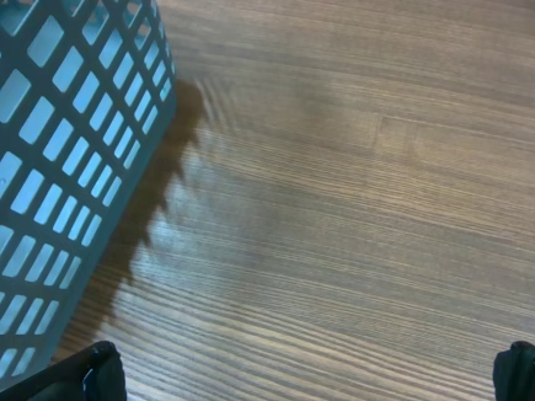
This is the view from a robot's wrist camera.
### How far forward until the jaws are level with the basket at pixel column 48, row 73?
0.162 m

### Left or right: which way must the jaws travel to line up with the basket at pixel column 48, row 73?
Left

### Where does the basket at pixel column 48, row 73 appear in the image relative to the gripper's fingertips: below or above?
Above

